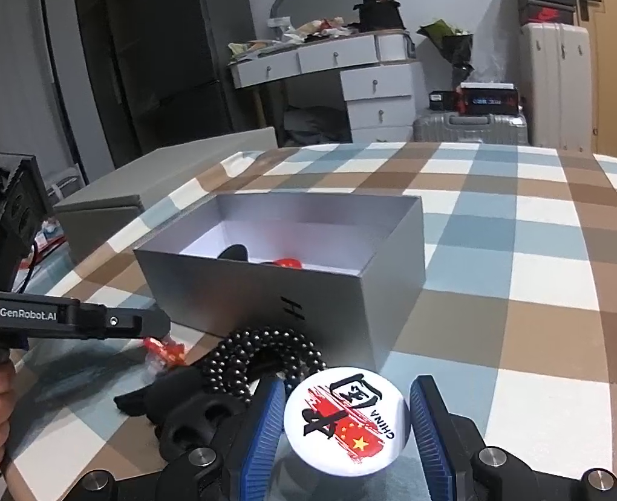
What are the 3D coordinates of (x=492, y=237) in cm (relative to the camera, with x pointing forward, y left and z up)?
(28.9, -15.5, 1.4)

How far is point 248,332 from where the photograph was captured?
20.4 cm

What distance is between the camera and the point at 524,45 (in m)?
1.33

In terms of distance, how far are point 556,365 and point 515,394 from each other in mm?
33

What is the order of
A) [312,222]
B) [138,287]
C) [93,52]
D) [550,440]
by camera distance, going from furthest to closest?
[93,52], [138,287], [312,222], [550,440]

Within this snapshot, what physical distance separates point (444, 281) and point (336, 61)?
165.1cm

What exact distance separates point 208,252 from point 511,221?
274mm

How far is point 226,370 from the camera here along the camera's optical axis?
0.19 m

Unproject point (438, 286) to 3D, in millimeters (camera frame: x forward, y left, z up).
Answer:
(244, -89, -24)

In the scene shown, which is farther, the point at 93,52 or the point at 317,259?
the point at 93,52

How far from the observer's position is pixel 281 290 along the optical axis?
188 mm

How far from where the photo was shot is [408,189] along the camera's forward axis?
418mm

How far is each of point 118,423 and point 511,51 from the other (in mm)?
2211

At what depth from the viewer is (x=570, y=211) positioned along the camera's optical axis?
302mm

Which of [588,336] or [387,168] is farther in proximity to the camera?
[387,168]

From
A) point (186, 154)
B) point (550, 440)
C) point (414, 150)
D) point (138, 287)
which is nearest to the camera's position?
point (550, 440)

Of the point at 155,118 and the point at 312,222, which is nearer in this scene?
the point at 312,222

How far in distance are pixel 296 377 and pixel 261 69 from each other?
1.94 meters

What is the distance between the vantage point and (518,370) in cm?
16.5

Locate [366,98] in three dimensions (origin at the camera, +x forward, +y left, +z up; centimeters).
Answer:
(167.8, -26.0, 73.9)

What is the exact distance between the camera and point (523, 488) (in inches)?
2.16

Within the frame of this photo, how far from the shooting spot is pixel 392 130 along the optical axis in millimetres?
1714

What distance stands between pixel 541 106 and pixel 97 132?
3010 mm
